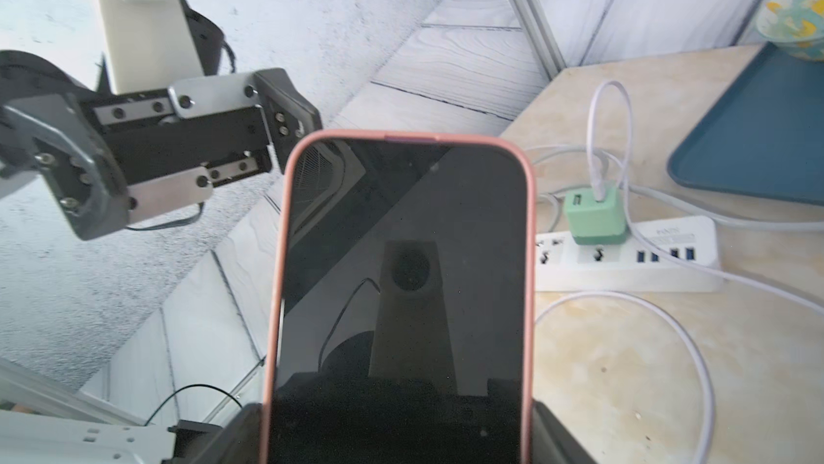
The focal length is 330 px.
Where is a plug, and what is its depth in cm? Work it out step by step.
Position in the image: (596, 218)
Opposite edges: (591, 188), (598, 244)
Apparent size = √((598 - 591)² + (244 - 188)²) = 56 px
Actual size ≈ 4.8 cm
Depth = focal length · actual size / apparent size = 330 · 4.8 / 56 = 28.3 cm
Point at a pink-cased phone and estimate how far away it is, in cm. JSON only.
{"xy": [329, 134], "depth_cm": 9.0}
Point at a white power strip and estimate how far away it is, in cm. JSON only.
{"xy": [573, 266], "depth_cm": 30.4}
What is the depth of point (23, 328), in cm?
50.5
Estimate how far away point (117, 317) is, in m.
0.548
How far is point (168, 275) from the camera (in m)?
0.560
